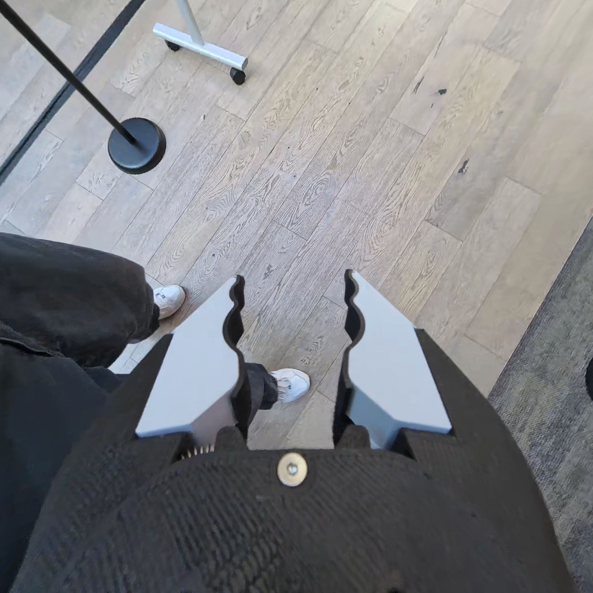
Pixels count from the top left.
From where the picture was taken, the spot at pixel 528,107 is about 96.4 centimeters away.
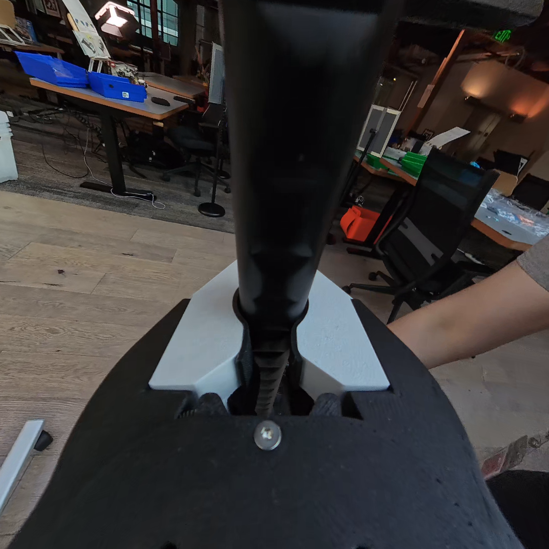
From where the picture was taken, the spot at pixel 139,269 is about 137.9 centimeters away.
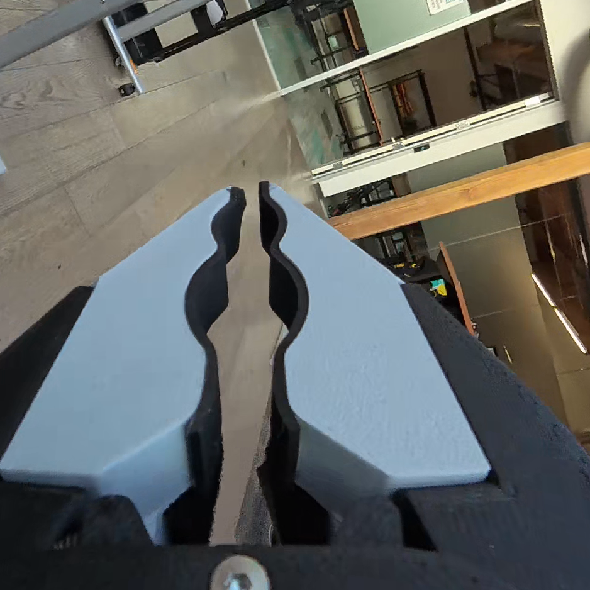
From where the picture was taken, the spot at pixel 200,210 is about 11.6 centimeters away.
